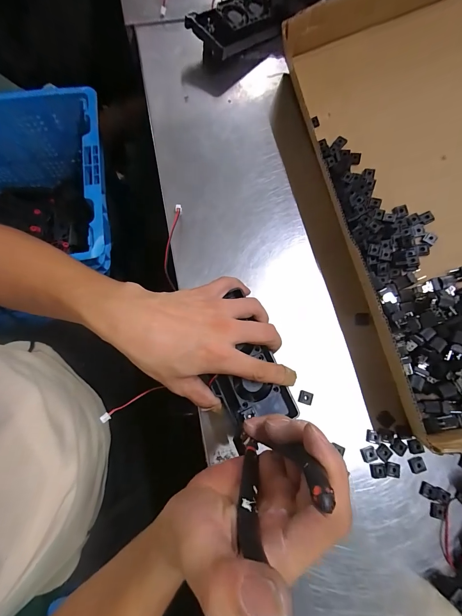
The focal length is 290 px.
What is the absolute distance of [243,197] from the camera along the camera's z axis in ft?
1.207

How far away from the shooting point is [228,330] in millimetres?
250

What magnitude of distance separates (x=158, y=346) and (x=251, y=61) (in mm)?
452

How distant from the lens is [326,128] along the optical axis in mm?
395

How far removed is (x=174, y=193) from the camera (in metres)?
0.368

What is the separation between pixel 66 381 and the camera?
402 millimetres

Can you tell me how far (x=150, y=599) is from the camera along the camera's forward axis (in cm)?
18.9

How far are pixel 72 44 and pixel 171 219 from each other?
85.7 centimetres

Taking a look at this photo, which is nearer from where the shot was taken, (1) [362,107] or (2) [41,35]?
(1) [362,107]

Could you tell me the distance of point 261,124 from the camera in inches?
15.50

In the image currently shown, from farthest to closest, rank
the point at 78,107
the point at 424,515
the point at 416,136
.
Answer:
the point at 78,107 > the point at 416,136 > the point at 424,515

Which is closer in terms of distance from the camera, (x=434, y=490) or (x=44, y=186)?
(x=434, y=490)

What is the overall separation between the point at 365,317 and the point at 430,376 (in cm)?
8.6

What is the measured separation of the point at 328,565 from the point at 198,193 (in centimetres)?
42.1

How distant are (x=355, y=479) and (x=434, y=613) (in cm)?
12.8

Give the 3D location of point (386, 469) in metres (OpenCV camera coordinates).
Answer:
(0.157, 0.162, 0.293)

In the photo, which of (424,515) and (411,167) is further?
(411,167)

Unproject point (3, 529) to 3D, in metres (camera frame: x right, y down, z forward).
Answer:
(-0.197, 0.192, 0.253)

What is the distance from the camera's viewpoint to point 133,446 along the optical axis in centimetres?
45.8

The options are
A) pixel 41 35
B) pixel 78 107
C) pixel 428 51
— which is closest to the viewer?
pixel 428 51

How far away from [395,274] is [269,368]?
193 mm

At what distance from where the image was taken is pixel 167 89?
0.418 m

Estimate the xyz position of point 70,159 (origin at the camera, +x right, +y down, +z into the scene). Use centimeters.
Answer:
(-43.6, -40.3, 79.0)
